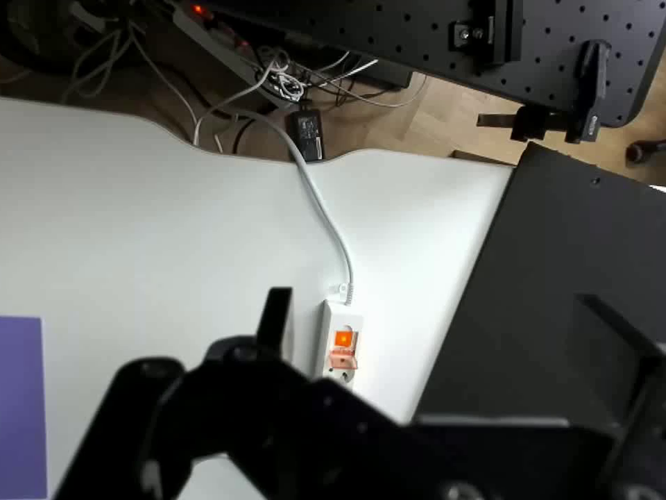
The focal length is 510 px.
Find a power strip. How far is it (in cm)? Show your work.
Pixel: (342, 317)
Edge pixels: (319, 341), (358, 345)
Apparent size = √((358 − 319)² + (345 − 341)²) = 39 px
True size ≈ 5.0 cm
Distance = focal length × true size ÷ apparent size = 510 × 5.0 ÷ 39 = 65.4 cm
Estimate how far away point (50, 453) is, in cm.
65.2
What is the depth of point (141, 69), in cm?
132.3
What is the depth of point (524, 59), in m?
0.601
